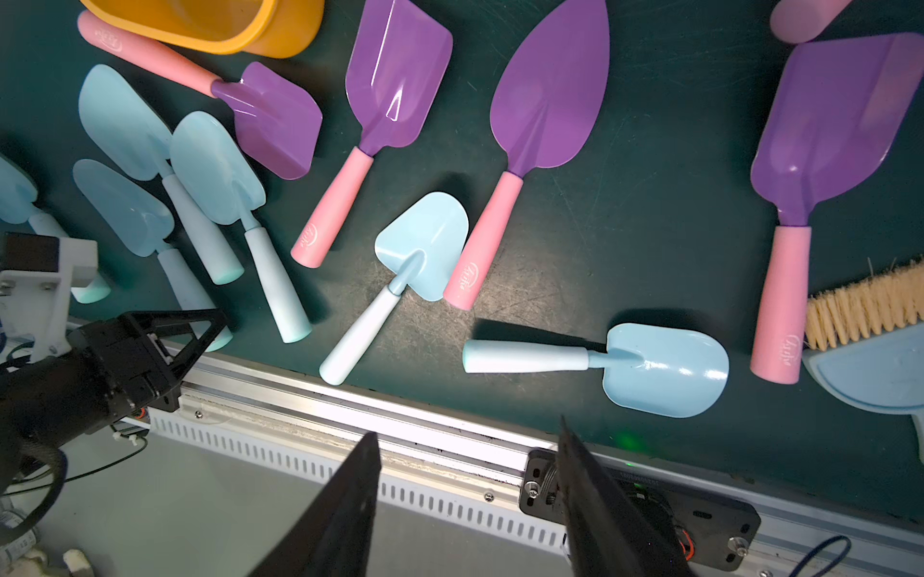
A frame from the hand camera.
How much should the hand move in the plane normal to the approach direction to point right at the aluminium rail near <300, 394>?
Left: 180 millimetres; down: 182 millimetres.

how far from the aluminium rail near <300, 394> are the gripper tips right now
324 millimetres.

